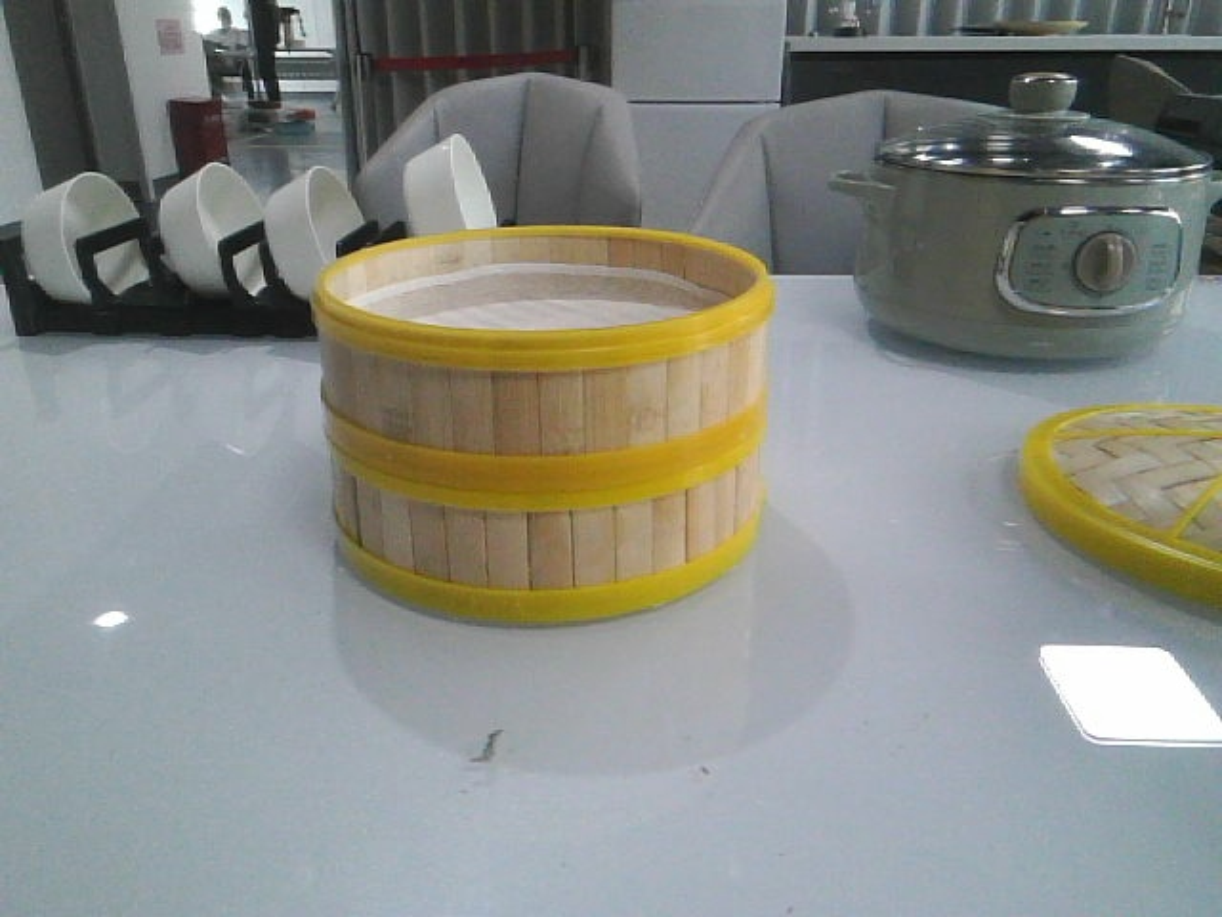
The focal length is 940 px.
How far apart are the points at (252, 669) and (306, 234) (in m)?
0.444
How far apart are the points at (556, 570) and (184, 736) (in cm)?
15.2
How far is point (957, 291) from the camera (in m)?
0.670
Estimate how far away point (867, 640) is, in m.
0.396
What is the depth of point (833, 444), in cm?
57.5
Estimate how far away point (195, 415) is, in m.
0.637
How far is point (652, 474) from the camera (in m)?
0.388
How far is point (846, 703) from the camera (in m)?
0.359
